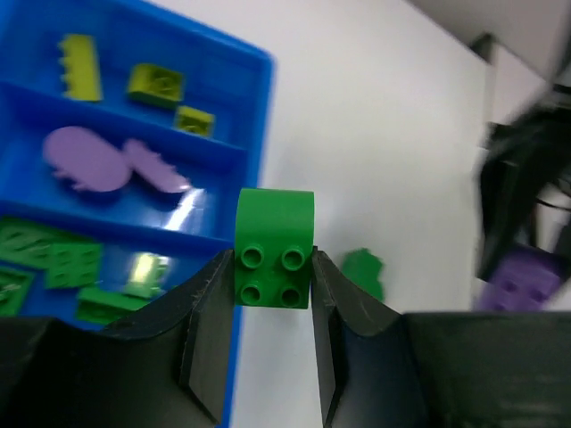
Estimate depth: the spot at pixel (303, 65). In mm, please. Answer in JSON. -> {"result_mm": 438}
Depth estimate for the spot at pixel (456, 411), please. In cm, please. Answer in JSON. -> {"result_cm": 2.9}
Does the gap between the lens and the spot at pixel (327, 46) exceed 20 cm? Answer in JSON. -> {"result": true}
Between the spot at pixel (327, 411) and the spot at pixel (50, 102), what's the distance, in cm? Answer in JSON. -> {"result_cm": 28.7}
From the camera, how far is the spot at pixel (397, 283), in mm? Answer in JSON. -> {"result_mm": 412}
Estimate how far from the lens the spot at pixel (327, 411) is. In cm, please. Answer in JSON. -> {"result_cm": 8.8}
